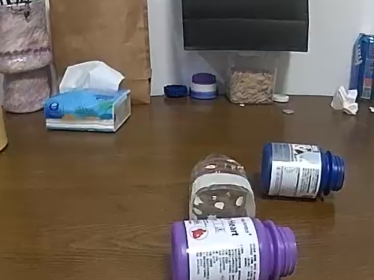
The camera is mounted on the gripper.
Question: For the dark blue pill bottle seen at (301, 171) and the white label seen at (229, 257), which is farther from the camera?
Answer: The dark blue pill bottle

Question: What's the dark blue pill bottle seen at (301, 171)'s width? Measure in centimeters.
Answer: Around 6.4 centimeters

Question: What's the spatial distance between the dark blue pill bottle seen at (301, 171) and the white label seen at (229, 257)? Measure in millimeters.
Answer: Around 190 millimeters

